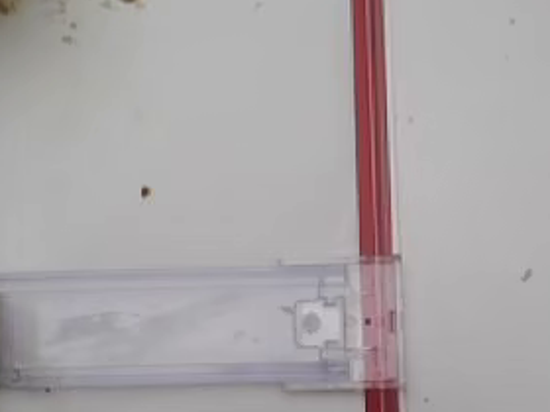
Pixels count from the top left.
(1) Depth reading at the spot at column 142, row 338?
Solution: 28.9 cm
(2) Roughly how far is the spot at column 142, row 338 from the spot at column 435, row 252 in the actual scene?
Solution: 9.2 cm
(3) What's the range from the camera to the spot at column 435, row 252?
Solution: 28.7 cm
